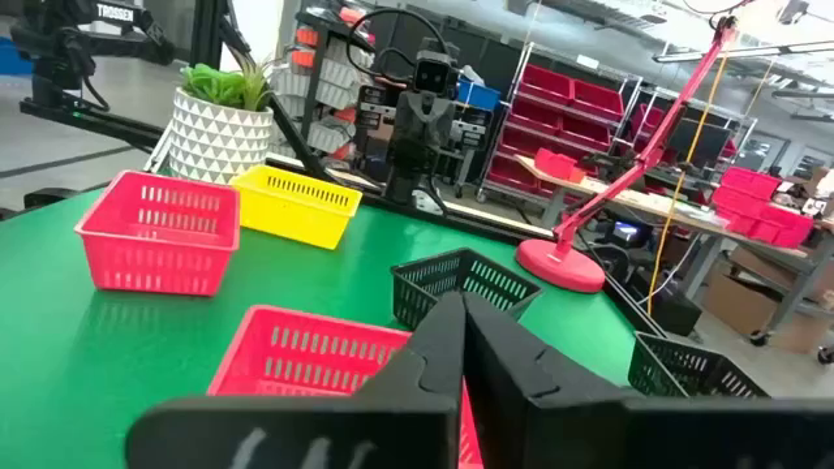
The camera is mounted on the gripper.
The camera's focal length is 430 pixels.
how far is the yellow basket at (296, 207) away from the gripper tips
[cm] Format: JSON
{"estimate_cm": 42.4}
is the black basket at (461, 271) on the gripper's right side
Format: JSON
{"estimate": true}
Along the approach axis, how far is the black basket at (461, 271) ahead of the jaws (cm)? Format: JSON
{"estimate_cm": 36.8}
